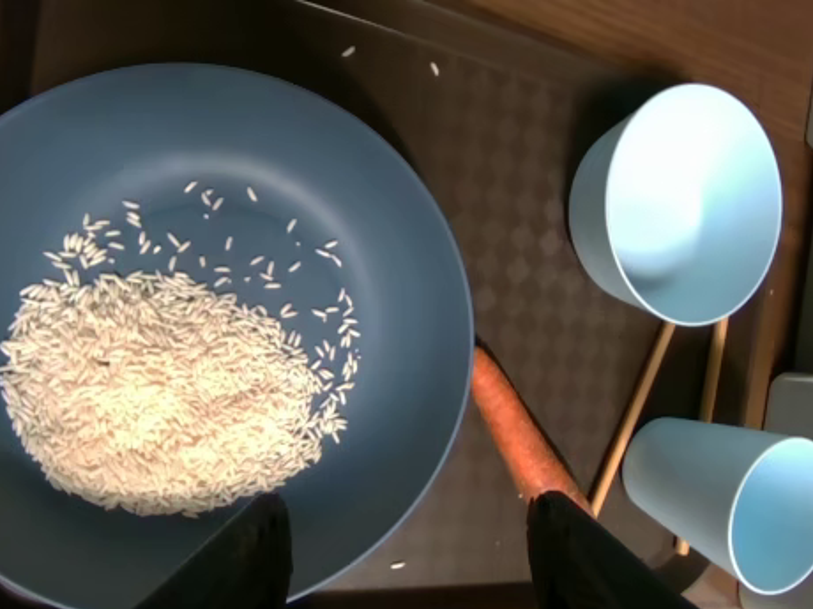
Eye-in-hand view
Operator: How far is the light blue cup at (676, 202) from the end of the gripper fingers (cm)?
Robot: 29.9cm
Operator: How far is the rice at (161, 389) from the end of the gripper fingers (cm)?
Robot: 17.1cm
